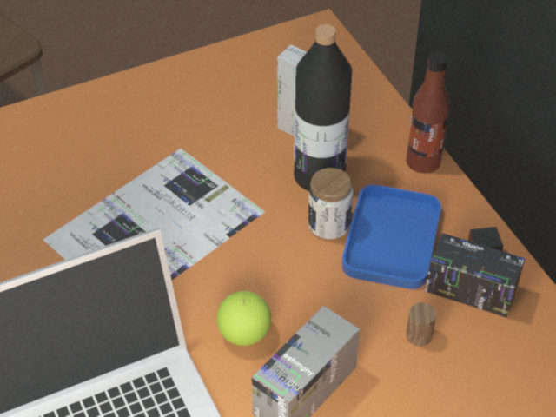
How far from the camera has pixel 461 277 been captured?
1.683m

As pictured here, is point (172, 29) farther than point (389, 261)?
Yes

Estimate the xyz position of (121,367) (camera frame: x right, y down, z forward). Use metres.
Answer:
(-0.227, 0.229, 1.620)

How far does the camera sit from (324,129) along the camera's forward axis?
1.770 metres

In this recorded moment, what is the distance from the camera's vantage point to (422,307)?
5.418 feet

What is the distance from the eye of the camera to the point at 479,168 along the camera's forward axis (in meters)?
2.338

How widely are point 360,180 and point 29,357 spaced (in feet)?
2.129

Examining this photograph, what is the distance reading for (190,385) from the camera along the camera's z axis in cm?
161.1

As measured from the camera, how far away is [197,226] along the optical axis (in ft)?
6.005

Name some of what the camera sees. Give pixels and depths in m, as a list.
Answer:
- tray [392,236]: 1.813 m
- box [307,367]: 1.529 m

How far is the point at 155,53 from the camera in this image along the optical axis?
3414 millimetres

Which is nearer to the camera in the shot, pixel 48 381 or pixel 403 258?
pixel 48 381

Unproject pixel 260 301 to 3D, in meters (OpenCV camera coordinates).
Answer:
(-0.026, 0.136, 1.643)

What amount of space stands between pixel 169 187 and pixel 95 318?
38.2cm

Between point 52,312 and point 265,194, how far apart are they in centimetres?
48.0

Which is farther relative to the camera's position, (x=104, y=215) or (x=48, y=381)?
(x=104, y=215)

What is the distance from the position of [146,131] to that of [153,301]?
1.552ft

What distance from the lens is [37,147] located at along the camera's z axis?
6.406 feet
